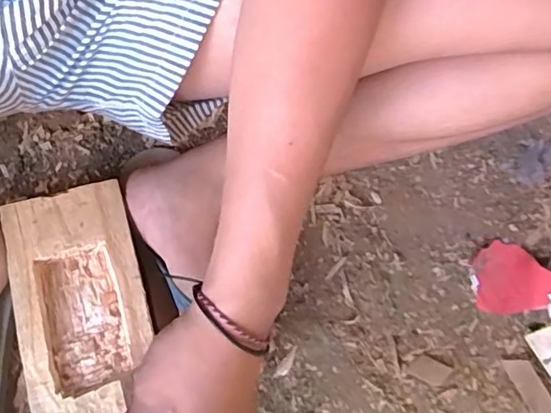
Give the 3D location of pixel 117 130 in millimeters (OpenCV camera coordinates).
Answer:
(-169, -80, 532)

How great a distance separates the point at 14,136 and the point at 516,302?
53.2 cm

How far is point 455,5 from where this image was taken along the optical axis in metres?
0.313

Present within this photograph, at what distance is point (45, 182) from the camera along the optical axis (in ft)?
1.695

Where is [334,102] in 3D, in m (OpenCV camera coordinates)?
(0.028, -0.055, 0.279)

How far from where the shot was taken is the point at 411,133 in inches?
15.31

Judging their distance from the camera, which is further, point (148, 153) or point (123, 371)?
point (148, 153)

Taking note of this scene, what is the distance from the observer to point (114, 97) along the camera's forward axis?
1.121ft

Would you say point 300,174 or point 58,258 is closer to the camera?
point 300,174

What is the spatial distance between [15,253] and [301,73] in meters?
0.328

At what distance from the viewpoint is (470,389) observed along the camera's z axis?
58.3cm

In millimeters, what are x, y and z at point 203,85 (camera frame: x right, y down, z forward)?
(-54, -89, 375)

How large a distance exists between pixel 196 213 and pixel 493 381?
1.110 feet

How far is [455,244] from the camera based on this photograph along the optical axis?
24.22 inches

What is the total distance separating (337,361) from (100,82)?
37.1cm

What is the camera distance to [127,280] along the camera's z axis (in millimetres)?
471

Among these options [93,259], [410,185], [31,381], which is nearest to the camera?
[31,381]

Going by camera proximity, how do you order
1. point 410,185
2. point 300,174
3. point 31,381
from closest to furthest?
point 300,174
point 31,381
point 410,185

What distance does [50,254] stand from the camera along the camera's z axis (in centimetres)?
45.6

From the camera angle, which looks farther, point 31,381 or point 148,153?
point 148,153

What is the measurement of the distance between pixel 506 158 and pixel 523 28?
13.34 inches

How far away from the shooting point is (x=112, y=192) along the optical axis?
479 millimetres
